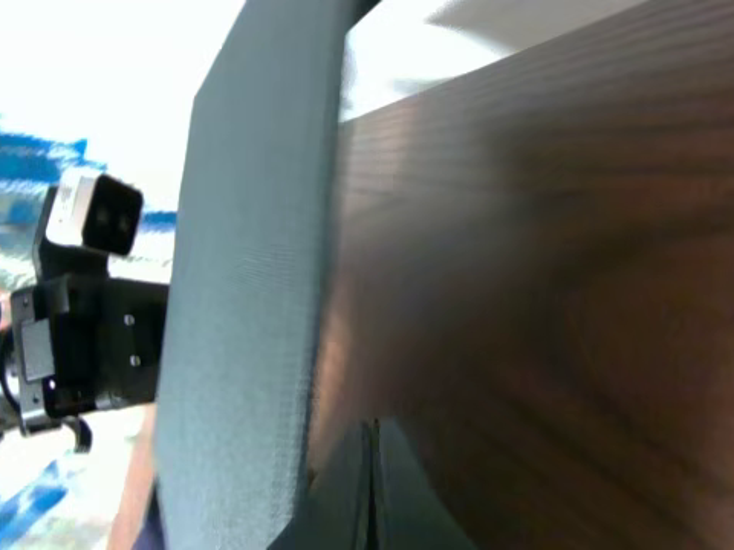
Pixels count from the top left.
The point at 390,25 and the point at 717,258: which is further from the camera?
point at 390,25
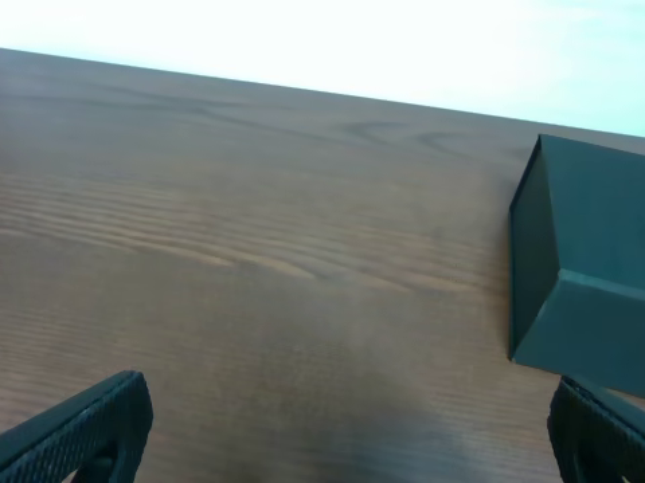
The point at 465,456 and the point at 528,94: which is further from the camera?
point at 528,94
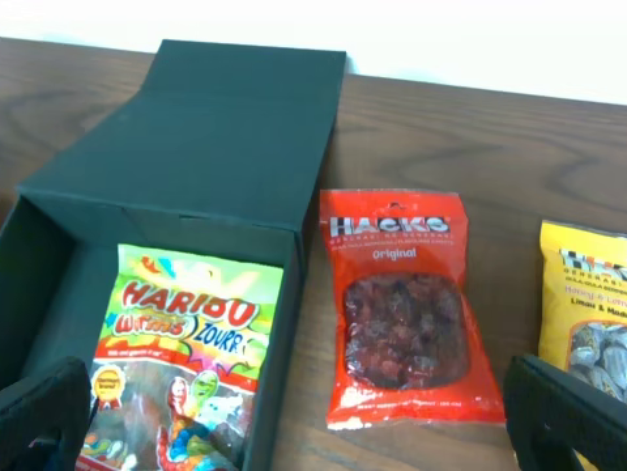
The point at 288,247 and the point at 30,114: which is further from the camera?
point at 30,114
